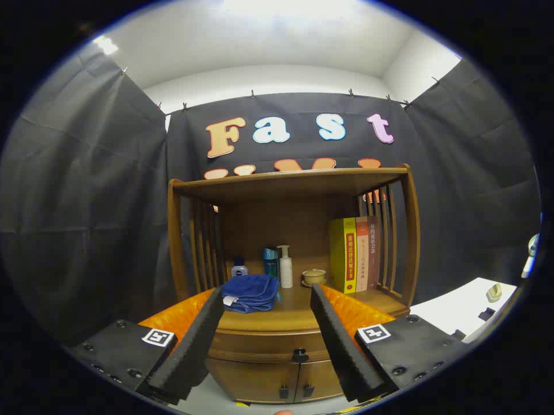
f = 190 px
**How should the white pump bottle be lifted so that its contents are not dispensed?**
Grip its body, not the pump.

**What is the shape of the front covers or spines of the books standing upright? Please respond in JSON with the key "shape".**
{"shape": "rectangular"}

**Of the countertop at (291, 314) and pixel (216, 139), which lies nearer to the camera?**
countertop at (291, 314)

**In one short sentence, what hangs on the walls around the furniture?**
Dark fabric sheets hang on the walls around the furniture.

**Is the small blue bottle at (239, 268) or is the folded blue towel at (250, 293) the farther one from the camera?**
small blue bottle

